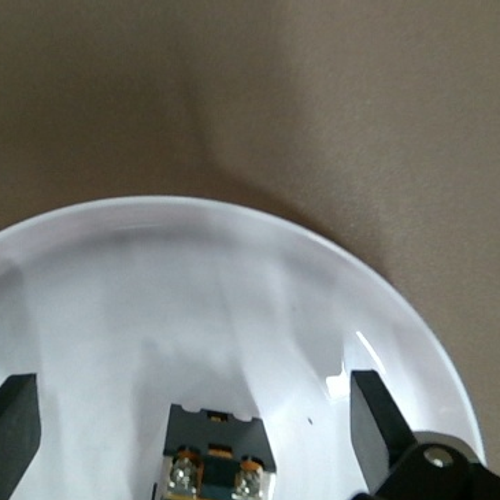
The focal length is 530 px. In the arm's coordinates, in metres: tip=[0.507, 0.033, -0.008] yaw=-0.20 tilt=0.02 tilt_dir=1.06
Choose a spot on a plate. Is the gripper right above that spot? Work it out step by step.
Plate: pixel (141, 306)
Where the gripper would land: (194, 381)
Error right in the picture ~ -0.015 m
Error up in the picture ~ 0.027 m
Picture right, in the arm's axes = (cos(yaw), sin(yaw)) = (cos(-0.20), sin(-0.20)) = (0.980, -0.199)
Picture up, in the arm's axes = (-sin(yaw), cos(yaw)) = (0.199, 0.980)
Move = error right * picture right + error up * picture up = -0.015 * (0.980, -0.199) + 0.027 * (0.199, 0.980) = (-0.009, 0.029) m
Target = tip + move = (0.507, 0.033) + (-0.009, 0.029) = (0.498, 0.062) m
Distance to move = sqrt((-0.009)**2 + 0.029**2) = 0.030 m
Lined up (within 0.02 m)? 0.030 >= 0.02, so no
